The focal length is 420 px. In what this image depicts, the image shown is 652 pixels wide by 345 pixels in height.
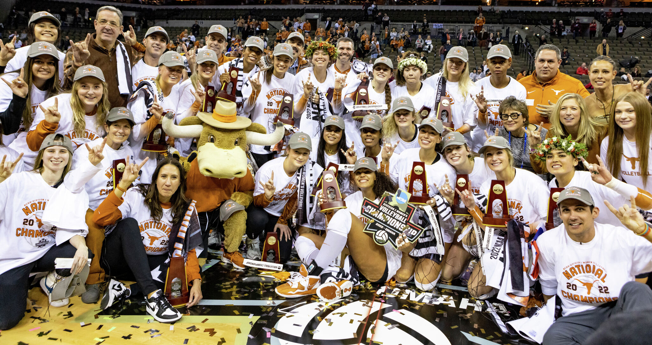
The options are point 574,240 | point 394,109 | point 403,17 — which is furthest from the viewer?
point 403,17

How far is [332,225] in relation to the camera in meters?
3.99

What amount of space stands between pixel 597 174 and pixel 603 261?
2.52 ft

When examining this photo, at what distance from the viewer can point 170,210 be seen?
12.8ft

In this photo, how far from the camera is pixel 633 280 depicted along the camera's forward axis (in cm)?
289

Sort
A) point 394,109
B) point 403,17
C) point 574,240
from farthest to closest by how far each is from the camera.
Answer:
point 403,17
point 394,109
point 574,240

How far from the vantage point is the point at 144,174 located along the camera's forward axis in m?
4.39

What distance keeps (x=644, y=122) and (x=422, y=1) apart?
23.5 m

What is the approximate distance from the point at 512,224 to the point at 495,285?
1.79 ft

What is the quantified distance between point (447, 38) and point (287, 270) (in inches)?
663

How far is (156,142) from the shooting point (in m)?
4.37

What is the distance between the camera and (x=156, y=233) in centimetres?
388

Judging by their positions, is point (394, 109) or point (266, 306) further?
point (394, 109)

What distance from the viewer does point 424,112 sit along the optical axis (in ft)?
16.7

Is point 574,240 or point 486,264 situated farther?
point 486,264

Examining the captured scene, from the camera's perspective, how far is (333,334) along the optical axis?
10.6ft

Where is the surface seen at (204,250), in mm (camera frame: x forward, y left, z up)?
(4453, 1275, -821)

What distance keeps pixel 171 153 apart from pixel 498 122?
380cm

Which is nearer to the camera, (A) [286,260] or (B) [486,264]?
(B) [486,264]

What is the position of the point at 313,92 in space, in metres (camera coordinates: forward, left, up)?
(5.34, 0.16, 1.01)

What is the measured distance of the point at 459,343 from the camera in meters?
3.12

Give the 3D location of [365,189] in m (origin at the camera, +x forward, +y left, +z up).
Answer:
(4.29, -0.40, -0.17)

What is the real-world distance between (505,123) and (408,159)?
1.09 metres
